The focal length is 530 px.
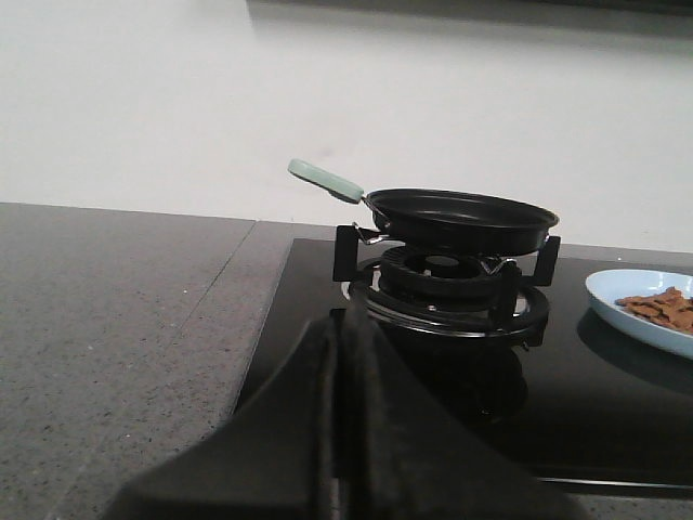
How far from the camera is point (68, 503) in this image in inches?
8.89

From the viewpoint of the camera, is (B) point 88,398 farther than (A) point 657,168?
No

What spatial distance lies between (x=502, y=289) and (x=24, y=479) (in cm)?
31.0

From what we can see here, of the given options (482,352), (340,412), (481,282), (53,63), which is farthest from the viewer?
(53,63)

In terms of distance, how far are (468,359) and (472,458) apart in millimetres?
322

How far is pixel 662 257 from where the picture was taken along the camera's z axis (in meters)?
0.72

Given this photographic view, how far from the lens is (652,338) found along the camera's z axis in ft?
1.31

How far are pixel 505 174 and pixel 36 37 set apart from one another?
64.4 cm

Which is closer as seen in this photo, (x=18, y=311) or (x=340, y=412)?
(x=340, y=412)

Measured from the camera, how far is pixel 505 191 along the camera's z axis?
29.34 inches

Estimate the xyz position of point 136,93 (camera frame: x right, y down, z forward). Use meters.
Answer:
(-0.278, -0.188, 0.707)

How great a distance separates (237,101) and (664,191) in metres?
0.60

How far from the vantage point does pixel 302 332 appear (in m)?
0.37

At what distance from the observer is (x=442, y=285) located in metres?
0.43

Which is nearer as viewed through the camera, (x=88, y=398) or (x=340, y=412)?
(x=340, y=412)

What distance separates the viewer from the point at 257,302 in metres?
0.45

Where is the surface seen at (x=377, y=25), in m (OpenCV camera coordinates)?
(0.039, -0.271, 0.688)

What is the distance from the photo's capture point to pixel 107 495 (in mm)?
232

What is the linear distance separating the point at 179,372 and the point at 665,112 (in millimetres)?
701

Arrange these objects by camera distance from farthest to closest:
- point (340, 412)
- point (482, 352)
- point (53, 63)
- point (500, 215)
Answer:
point (53, 63), point (500, 215), point (482, 352), point (340, 412)

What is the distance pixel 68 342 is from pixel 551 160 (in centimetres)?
62.4

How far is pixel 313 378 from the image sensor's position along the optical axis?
0.09 m

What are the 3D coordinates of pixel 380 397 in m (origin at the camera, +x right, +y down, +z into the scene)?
(0.005, 0.026, 0.085)
